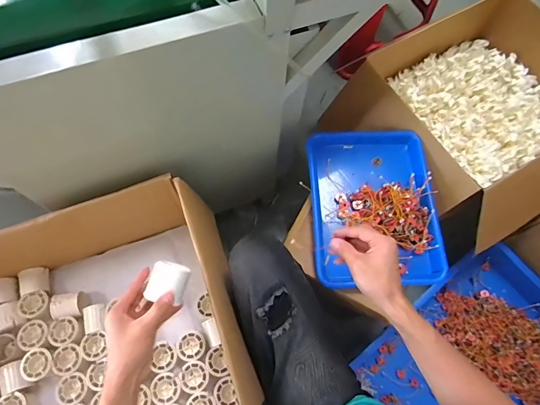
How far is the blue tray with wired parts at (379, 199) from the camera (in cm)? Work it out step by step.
Opposite edges: (354, 131), (354, 288)
Actual span ≈ 32.3 cm
Span in pixels = 288 − 131 = 157 px
Focal length ≈ 340 px
Depth = focal length × actual span ÷ span in pixels = 340 × 32.3 ÷ 157 = 69.9 cm
